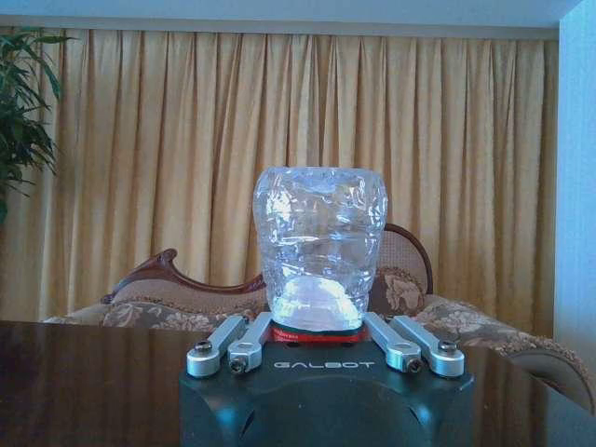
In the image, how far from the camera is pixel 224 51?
248.5 centimetres

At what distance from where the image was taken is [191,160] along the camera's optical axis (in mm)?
2481

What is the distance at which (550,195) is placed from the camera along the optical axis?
237.7cm

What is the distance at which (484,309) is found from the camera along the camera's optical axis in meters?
2.344

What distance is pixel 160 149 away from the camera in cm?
248.8

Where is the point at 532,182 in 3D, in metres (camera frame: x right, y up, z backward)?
(1.594, 0.296, -2.421)

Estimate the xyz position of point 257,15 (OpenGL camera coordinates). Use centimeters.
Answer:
(-21.9, 126.6, -217.2)

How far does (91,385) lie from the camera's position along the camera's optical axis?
0.466 meters

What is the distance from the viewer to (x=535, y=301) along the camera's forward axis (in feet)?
7.896

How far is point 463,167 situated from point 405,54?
865 mm

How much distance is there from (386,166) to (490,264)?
93.5 centimetres

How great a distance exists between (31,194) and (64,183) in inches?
9.23

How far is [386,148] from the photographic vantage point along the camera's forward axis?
2.473 meters

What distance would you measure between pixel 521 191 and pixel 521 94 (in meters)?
0.661
